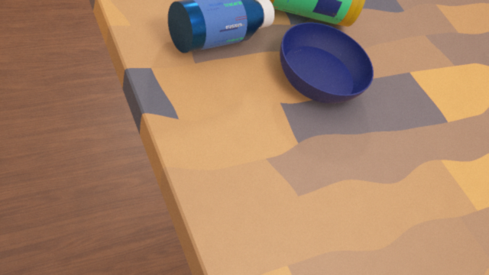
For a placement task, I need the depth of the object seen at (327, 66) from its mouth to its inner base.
Approximately 2.5 cm
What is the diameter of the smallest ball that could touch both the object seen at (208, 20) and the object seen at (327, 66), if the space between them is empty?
Approximately 1.9 cm
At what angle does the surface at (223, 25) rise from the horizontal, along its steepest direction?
Approximately 55 deg
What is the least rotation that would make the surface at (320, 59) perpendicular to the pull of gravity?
Approximately 0 deg
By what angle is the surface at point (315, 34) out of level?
Approximately 67 deg
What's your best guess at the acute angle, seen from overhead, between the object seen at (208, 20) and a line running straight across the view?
Approximately 31 deg
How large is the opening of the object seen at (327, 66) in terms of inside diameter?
Approximately 10.2 cm
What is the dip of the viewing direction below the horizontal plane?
Approximately 50 deg
